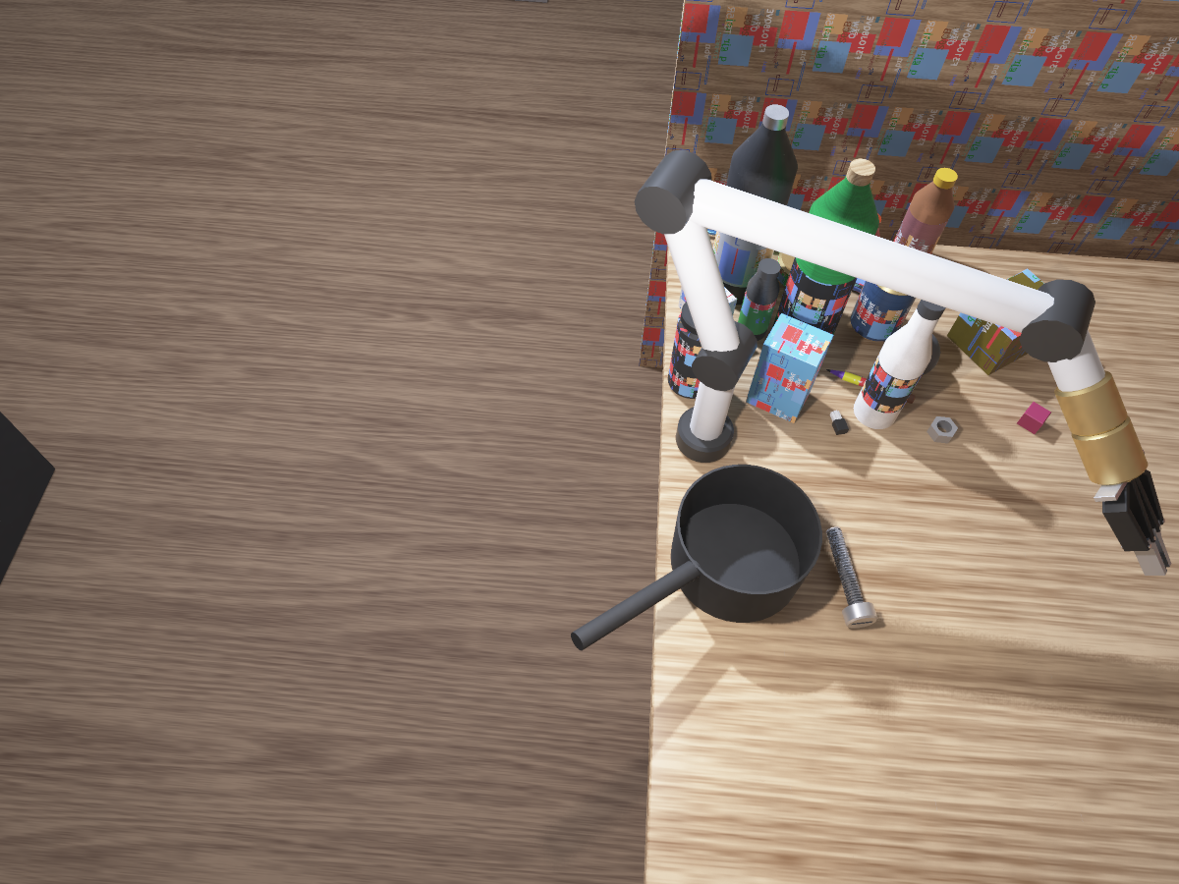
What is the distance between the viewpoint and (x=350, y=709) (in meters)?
1.613

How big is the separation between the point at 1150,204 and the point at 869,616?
1077 mm

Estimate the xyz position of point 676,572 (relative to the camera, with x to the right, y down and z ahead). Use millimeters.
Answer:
(98, 147, 973)

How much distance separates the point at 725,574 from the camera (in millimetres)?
1075

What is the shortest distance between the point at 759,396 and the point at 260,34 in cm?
234.7

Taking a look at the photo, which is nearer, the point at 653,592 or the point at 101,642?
the point at 653,592

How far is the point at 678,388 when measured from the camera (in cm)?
120.7

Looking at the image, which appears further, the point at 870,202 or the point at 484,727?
the point at 484,727

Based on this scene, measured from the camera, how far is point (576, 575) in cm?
177.2

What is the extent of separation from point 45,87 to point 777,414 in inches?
99.61

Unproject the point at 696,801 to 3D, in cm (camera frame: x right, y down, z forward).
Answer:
(11.6, 38.9, 93.5)

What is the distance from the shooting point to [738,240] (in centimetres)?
121.3

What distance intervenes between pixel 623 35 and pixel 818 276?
199.4 centimetres

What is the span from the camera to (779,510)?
1097 mm

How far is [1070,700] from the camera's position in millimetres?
1006

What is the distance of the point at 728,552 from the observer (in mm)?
1091

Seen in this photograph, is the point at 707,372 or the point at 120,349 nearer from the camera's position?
the point at 707,372

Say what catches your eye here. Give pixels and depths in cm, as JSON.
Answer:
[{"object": "pot", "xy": [732, 545], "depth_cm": 109.6}, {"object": "plug", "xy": [838, 423], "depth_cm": 119.2}]
